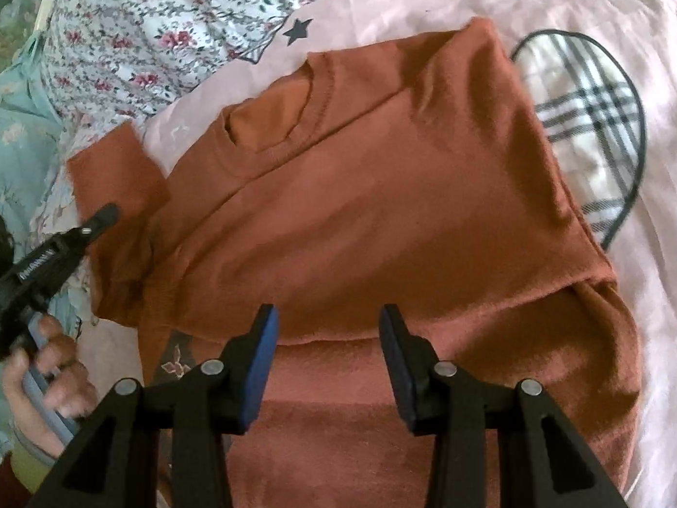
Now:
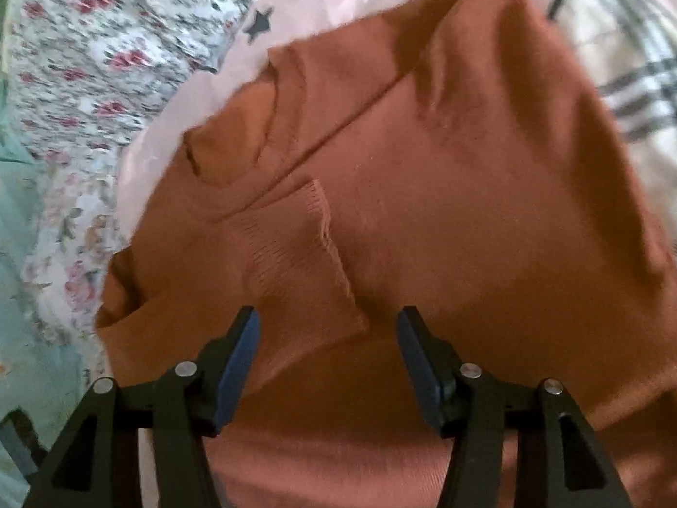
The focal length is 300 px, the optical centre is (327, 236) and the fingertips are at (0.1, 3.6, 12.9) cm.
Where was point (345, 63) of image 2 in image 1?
[365, 73]
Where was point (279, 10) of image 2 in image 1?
[317, 22]
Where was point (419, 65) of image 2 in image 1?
[416, 82]
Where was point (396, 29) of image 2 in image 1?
[404, 54]
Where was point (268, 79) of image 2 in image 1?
[304, 75]
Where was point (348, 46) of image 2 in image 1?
[369, 60]
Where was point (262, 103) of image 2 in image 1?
[297, 93]
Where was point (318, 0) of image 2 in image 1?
[349, 20]
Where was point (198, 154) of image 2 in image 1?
[237, 126]
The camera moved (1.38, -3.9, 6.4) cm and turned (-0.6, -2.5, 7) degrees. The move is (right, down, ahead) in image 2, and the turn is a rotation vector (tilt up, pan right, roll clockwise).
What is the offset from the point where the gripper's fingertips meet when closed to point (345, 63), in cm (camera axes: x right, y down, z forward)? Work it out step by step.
In image 1: (365, 73)
Lens distortion: large, but it mostly cancels out here
With the camera's turn undone = (365, 73) rotated by (0.6, 2.5, -7) degrees = (358, 64)
Parallax in x = 358 - 345 = 13 px
Pixels from centre = 358 - 327 = 31 px
Depth = (focal length · move right - pixels from centre · move ahead) / parallax = (300 · 1.38 - 31 · 6.4) / 13 = (414 - 198.4) / 13 = 215.6 / 13 = 16.6 cm
Right of the camera ≈ 1.1 cm
Down from the camera ≈ -10.9 cm
From the fingertips = (right, down, depth) - fingertips = (1.1, -10.9, 16.6) - (0.1, 3.6, 12.9) = (1.0, -14.5, 3.7) cm
Between the fingers? no
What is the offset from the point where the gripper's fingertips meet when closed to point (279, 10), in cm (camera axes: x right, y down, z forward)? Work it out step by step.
In image 1: (317, 22)
Lens distortion: too large to triangulate
Depth ≈ 21.8 cm
Right of the camera ≈ -4.5 cm
Down from the camera ≈ -21.1 cm
From the fingertips = (right, down, depth) - fingertips = (-4.5, -21.1, 21.8) - (0.1, 3.6, 12.9) = (-4.6, -24.7, 8.9) cm
Between the fingers? no
